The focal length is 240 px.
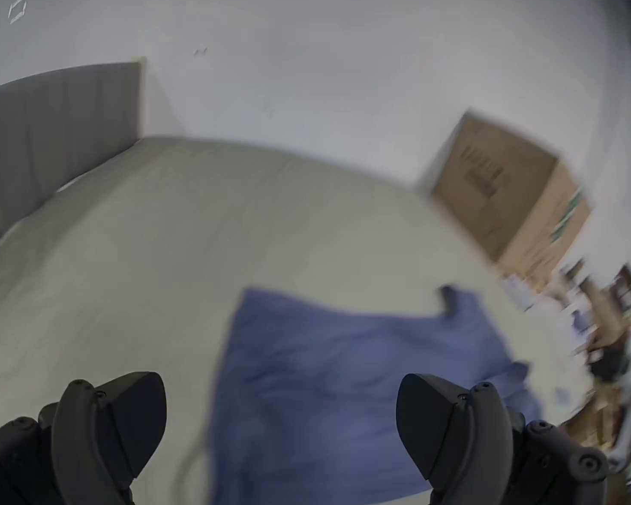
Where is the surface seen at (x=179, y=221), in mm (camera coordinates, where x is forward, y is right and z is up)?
(460, -286, 69)

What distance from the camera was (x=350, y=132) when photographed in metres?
1.027

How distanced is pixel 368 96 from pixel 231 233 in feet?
2.923

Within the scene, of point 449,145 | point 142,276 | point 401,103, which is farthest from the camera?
point 449,145

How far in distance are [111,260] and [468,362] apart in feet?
2.329

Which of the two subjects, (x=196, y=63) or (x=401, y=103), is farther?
(x=401, y=103)

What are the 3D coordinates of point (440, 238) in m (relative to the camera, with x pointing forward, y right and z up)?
(0.849, 0.474, 0.055)

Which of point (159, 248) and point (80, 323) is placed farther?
point (159, 248)

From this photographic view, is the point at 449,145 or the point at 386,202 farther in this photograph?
the point at 449,145

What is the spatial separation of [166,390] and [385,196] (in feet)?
3.234

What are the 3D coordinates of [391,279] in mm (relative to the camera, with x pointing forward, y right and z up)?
(534, 171, -59)

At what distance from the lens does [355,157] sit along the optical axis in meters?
1.106

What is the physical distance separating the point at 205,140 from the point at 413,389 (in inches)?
45.36

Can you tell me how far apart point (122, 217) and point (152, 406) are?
51.5 cm

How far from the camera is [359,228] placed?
673 mm

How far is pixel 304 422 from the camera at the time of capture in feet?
0.808

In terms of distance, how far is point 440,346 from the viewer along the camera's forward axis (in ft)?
1.375

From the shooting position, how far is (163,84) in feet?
2.487

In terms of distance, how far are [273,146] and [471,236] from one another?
3.135 feet

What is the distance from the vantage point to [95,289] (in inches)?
10.56

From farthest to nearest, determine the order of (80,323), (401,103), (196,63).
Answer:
(401,103)
(196,63)
(80,323)

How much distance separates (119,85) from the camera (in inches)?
21.67

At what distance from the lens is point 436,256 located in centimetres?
72.0
